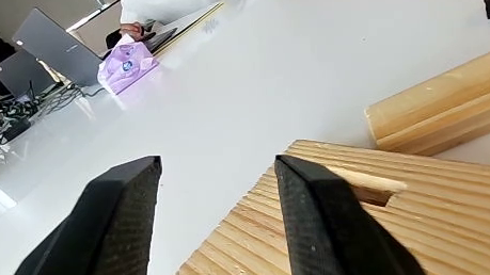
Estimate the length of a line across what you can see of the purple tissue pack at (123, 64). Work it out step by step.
Real span ~ 12.3 cm
Endpoints: (100, 82), (146, 48)
Apparent span = sqrt((146 - 100)**2 + (82 - 48)**2) = 57 px
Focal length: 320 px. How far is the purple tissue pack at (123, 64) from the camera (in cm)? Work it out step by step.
Depth = focal length * real span / apparent span = 320 * 12.3 / 57 = 69.1 cm
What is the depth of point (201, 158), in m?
0.277
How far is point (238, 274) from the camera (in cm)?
13.3
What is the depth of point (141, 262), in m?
0.081
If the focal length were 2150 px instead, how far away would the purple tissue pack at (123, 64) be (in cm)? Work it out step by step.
Depth = focal length * real span / apparent span = 2150 * 12.3 / 57 = 463.9 cm
